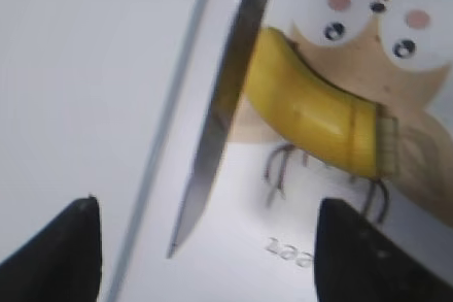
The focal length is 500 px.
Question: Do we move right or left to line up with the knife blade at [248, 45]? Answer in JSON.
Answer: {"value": "right"}

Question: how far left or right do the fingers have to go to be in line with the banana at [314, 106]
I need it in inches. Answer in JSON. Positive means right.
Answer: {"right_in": 2.1}

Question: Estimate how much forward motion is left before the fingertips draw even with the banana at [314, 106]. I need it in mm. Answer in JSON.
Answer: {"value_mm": 130}

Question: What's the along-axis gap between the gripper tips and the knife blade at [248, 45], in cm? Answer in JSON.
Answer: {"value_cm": 16.4}

